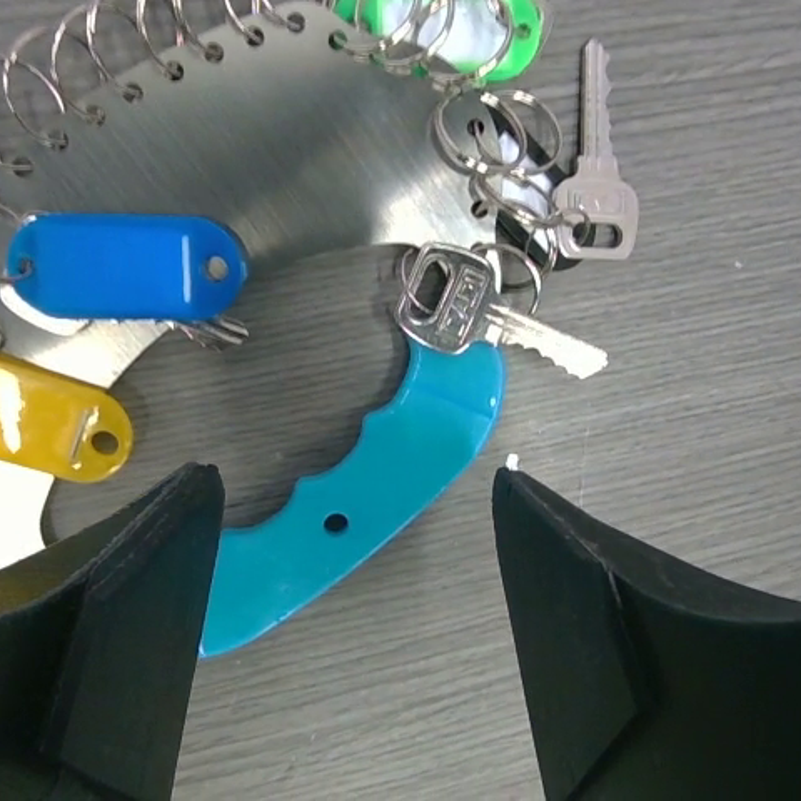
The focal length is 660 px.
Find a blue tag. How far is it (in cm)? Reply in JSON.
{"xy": [127, 267], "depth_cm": 13.5}
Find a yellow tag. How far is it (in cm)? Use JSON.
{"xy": [19, 414], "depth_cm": 14.0}
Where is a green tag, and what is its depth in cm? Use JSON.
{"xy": [444, 25], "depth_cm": 15.3}
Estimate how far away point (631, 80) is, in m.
0.163
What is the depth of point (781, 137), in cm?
17.2
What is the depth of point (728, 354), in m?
0.179
